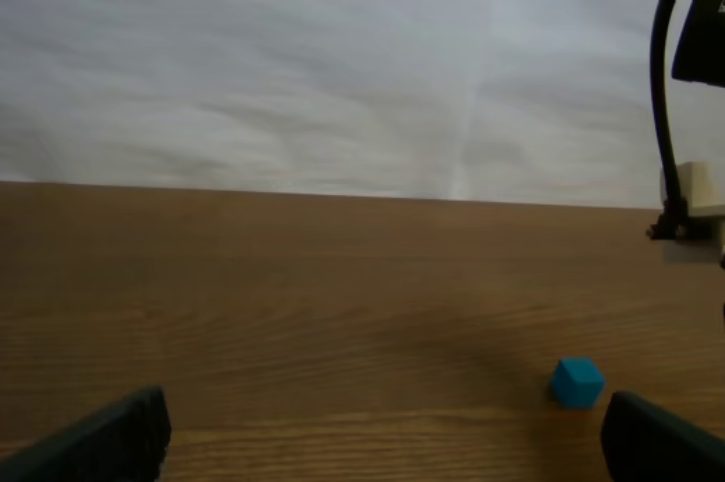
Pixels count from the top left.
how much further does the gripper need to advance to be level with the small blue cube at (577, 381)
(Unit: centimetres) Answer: 20
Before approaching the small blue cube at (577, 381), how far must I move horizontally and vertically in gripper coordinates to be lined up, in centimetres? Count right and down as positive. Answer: [14, 16]
